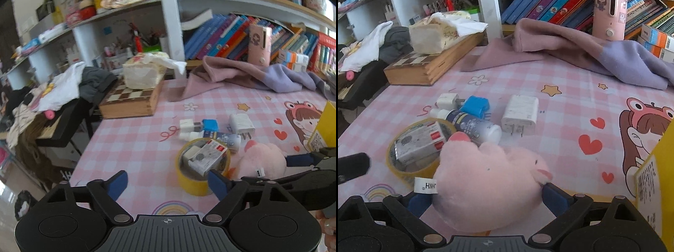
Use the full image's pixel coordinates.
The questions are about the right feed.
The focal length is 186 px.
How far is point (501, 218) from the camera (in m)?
0.117
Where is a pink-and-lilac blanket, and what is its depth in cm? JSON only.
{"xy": [579, 48], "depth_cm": 31.4}
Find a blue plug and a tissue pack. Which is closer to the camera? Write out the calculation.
Blue plug: at (475, 106), depth ≈ 26.2 cm
Tissue pack: at (433, 36), depth ≈ 32.5 cm
Depths: 26.2 < 32.5
Answer: blue plug
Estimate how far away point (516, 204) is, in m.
0.118
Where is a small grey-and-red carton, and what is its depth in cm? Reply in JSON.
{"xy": [420, 144], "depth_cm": 18.4}
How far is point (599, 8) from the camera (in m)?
0.279
